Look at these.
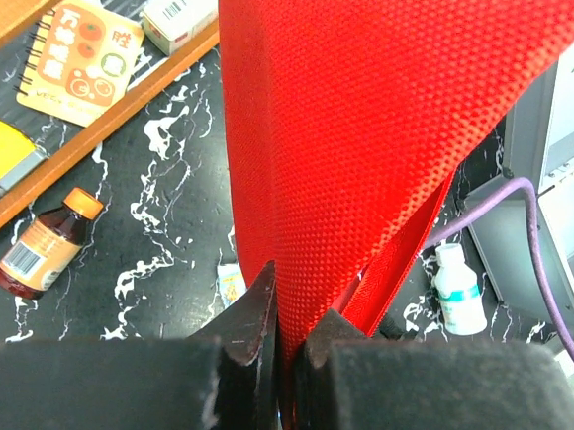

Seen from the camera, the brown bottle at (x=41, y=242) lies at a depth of three hundred nineteen millimetres.
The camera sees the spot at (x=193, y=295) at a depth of three hundred ninety-four millimetres.
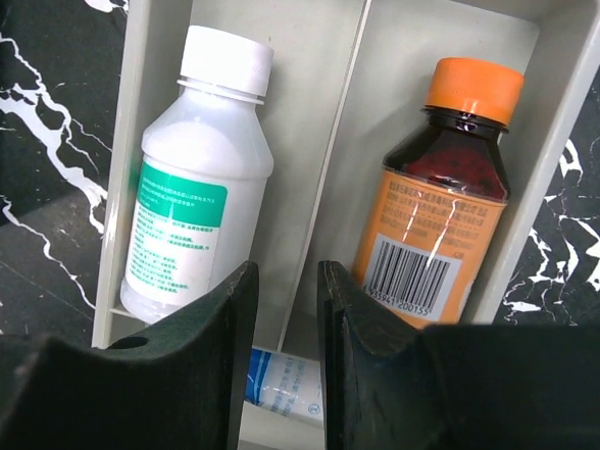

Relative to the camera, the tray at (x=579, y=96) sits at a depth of one hundred nineteen millimetres.
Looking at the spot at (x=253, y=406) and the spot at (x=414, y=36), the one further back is the spot at (x=253, y=406).
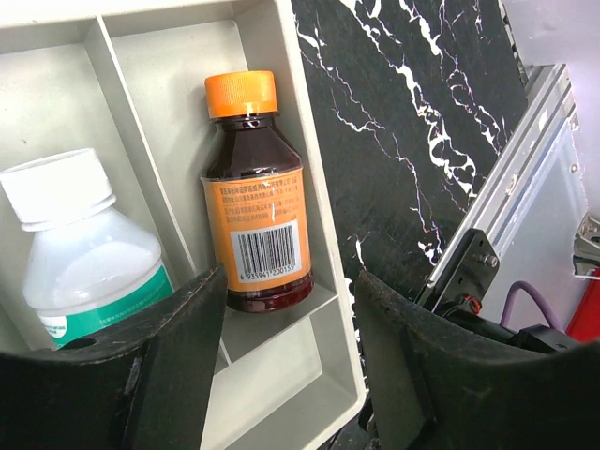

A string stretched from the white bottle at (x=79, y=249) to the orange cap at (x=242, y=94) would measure seventy-nine millimetres.
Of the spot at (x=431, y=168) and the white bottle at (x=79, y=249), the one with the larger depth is the spot at (x=431, y=168).
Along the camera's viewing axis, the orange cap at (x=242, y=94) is one hundred forty millimetres out.
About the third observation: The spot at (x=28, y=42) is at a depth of one hundred seventeen millimetres.
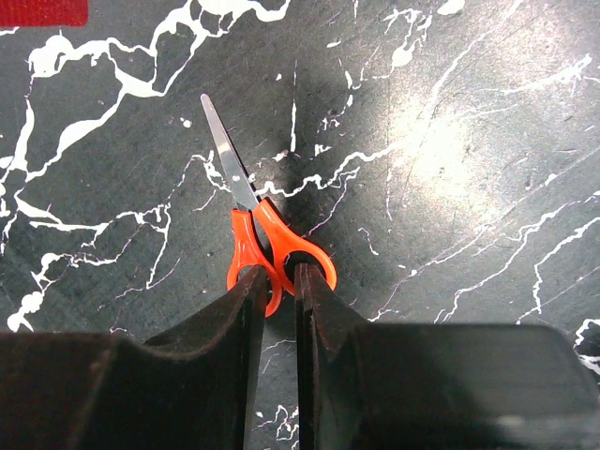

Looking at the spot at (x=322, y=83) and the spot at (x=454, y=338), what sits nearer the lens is the spot at (x=454, y=338).
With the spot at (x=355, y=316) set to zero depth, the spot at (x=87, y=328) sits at eighty-five millimetres.
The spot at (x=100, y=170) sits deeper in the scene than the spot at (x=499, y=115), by twenty-two millimetres.
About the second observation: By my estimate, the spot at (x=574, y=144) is one hundred fifty-six millimetres from the camera.
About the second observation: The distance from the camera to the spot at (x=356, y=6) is one hundred forty-nine millimetres.
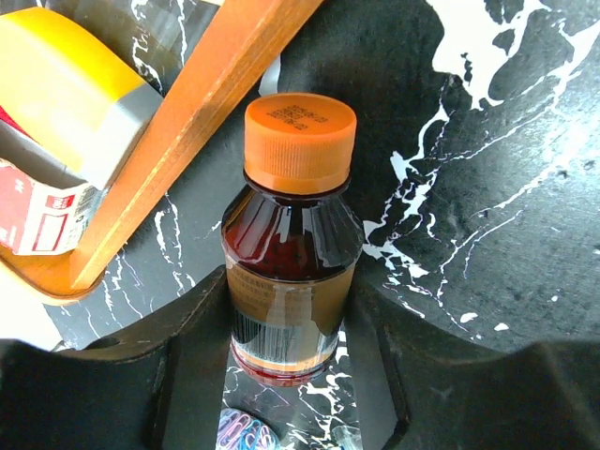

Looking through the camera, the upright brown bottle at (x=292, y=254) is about ninety-nine millimetres away.
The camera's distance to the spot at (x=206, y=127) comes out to one hundred one millimetres.
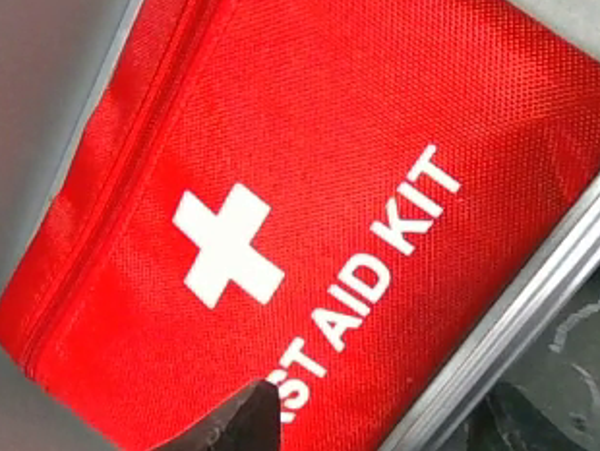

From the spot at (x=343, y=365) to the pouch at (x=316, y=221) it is thirty-nine millimetres.
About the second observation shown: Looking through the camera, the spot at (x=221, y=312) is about ninety-four millimetres away.
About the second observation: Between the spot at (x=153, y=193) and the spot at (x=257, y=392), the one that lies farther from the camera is the spot at (x=257, y=392).
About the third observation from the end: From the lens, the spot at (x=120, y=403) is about thirty-five millimetres away.
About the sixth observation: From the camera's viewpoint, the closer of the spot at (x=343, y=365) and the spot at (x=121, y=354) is the spot at (x=343, y=365).
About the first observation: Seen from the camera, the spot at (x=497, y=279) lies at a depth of four hundred seventy-one millimetres.
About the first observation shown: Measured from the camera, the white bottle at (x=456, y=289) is four hundred twenty-seven millimetres away.
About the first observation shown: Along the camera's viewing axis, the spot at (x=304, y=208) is seventy-five millimetres out.
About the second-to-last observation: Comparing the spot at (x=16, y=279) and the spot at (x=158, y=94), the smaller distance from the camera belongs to the spot at (x=158, y=94).
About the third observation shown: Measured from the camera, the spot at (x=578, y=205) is four hundred seventy-two millimetres away.
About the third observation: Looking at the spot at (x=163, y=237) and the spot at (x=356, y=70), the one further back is the spot at (x=356, y=70).
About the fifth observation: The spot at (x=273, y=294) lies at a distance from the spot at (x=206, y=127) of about fifty-one millimetres.
